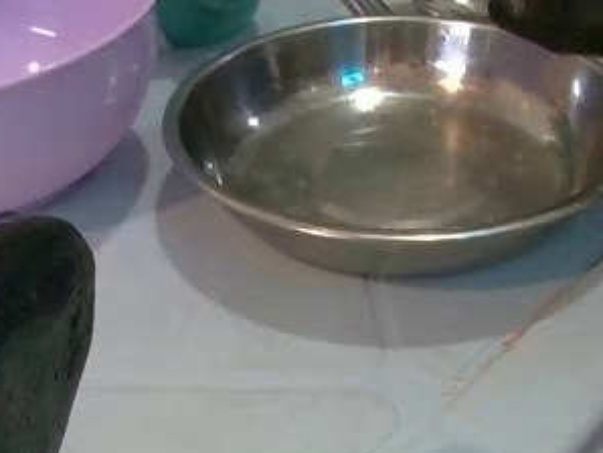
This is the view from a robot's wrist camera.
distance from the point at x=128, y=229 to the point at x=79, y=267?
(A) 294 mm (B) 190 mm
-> B
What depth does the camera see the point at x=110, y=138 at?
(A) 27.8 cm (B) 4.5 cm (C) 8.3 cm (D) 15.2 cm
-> A
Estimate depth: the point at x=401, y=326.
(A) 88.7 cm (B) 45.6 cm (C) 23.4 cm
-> C
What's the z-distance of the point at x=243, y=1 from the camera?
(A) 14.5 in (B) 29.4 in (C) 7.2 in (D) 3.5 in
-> A
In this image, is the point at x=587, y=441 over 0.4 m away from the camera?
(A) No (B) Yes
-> A
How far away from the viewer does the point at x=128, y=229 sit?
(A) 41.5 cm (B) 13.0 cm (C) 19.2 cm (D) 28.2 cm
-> D
